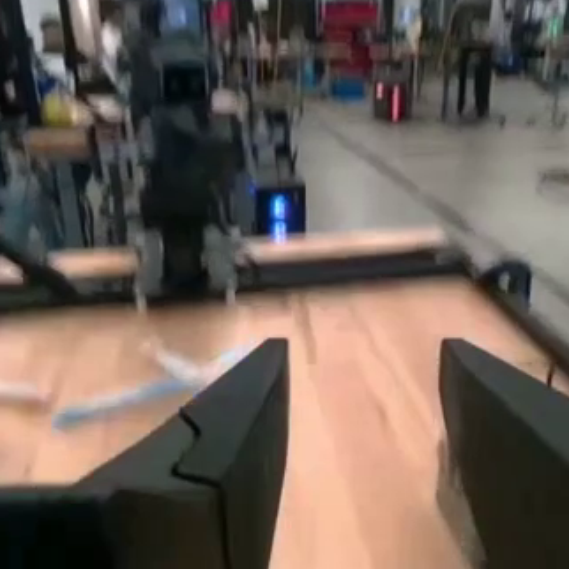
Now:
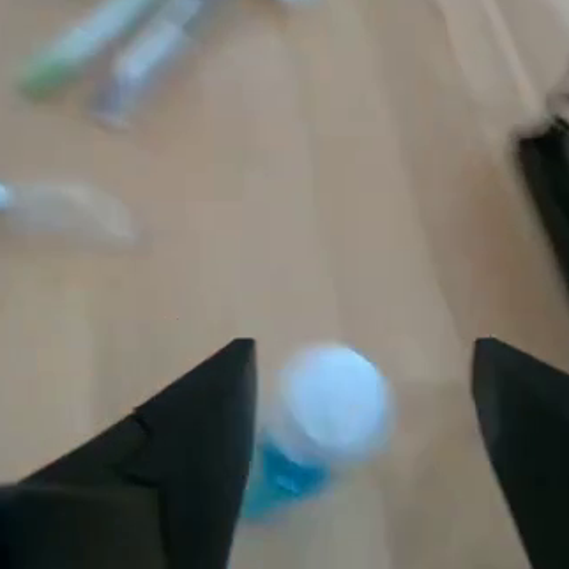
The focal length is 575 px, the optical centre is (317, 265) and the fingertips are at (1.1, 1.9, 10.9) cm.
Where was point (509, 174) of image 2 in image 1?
[438, 515]
